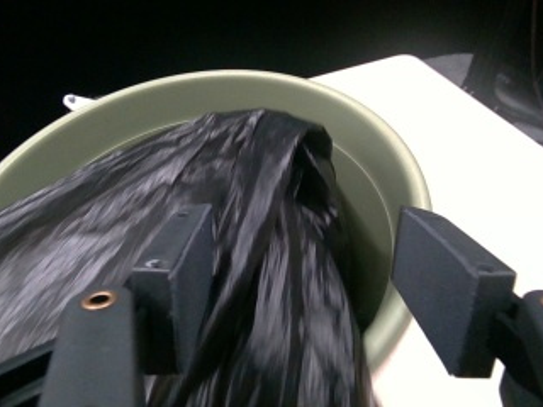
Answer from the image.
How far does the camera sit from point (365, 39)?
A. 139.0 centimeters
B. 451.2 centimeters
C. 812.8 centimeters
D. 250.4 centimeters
A
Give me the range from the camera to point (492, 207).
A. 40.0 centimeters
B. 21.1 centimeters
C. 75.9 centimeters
A
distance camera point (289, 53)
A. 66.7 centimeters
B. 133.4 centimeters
B
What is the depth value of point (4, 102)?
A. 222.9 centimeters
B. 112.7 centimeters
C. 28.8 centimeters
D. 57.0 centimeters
B
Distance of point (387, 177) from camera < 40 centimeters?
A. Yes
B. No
A
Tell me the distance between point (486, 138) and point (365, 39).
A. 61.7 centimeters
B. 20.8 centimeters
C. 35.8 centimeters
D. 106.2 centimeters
D
